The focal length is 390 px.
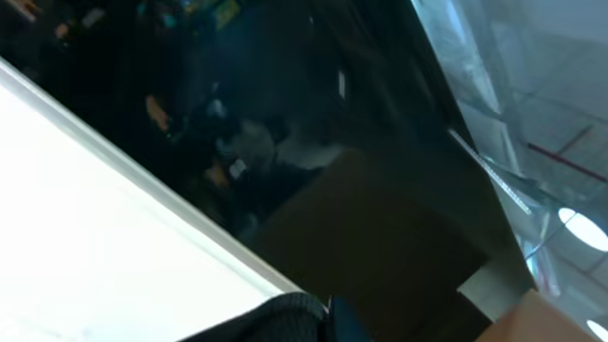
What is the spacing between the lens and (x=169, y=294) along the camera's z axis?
22.35 inches

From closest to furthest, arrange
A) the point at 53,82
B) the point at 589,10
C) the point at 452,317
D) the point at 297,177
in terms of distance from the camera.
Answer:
1. the point at 53,82
2. the point at 297,177
3. the point at 589,10
4. the point at 452,317

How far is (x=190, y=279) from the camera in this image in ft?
1.879

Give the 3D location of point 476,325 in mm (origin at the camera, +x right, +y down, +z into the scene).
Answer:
(452, 406, 1009)

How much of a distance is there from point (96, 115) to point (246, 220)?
26.9 centimetres

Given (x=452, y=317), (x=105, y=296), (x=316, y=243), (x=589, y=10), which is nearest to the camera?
(x=105, y=296)

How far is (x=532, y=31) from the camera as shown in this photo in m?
0.967

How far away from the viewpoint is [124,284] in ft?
1.746

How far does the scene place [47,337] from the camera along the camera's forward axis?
519 millimetres

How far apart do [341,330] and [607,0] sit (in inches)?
40.21

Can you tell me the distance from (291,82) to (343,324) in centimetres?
51.7

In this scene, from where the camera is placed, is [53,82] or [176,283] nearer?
[53,82]

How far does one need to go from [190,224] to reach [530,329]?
0.841 meters

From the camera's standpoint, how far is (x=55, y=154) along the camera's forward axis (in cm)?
42.8

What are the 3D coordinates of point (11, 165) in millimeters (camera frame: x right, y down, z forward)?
(-310, -6, 415)

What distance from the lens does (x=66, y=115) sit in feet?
1.418

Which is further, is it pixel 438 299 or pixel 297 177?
pixel 438 299

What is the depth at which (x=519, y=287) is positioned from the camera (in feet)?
3.441

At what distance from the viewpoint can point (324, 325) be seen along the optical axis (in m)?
0.079

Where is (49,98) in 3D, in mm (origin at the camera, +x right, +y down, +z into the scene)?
(-272, -78, 421)

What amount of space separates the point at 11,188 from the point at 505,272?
3.420ft

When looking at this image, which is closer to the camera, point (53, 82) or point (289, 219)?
point (53, 82)

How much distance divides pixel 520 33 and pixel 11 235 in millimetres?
1133
